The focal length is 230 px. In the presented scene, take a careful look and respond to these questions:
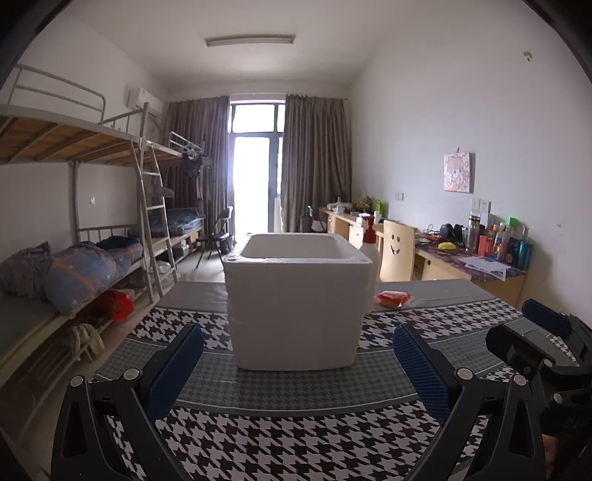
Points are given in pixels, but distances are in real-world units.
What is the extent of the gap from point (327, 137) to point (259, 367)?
12.948ft

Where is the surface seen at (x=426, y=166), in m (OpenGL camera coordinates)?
(1.152, 0.679, -1.731)

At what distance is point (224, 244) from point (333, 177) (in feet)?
6.88

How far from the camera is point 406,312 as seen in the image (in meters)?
0.44

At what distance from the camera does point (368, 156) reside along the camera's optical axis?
3.03 m

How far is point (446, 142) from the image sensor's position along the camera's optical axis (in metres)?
1.42

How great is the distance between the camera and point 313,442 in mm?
166

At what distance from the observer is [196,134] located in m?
3.39

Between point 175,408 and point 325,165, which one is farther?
point 325,165

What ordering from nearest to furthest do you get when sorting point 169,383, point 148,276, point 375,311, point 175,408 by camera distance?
point 169,383
point 175,408
point 375,311
point 148,276

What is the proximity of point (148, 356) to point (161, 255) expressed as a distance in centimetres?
254.2

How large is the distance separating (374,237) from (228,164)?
3684 mm

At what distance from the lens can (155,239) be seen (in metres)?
2.50

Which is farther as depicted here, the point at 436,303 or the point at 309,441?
the point at 436,303

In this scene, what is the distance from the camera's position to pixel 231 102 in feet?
11.34

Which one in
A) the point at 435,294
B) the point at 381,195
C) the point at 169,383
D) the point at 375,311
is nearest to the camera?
the point at 169,383

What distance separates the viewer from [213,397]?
0.718 ft

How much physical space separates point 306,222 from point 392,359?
3170 mm

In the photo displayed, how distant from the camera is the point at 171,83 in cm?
293.1

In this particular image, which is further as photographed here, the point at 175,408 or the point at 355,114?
the point at 355,114

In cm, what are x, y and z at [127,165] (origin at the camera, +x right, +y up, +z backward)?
(-232.0, 108.5, -241.8)

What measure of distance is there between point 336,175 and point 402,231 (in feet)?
9.25

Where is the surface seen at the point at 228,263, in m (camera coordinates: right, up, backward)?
(-0.073, -0.024, -0.239)
